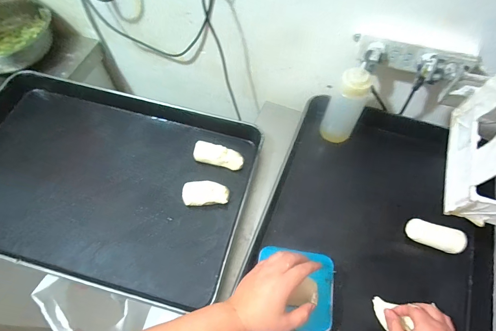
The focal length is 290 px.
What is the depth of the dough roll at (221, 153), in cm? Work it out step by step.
Edges: (193, 150), (243, 162)
Physical span ≈ 11.2 cm
Span in pixels = √((243 − 193)² + (162 − 150)²) = 51 px
Distance from the camera = focal length × physical span / span in pixels = 290 × 11.2 / 51 = 63.7 cm
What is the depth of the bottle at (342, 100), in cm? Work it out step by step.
Edges: (364, 68), (328, 141)
Physical span ≈ 16.6 cm
Span in pixels = √((364 − 328)² + (141 − 68)²) = 81 px
Distance from the camera = focal length × physical span / span in pixels = 290 × 16.6 / 81 = 59.4 cm
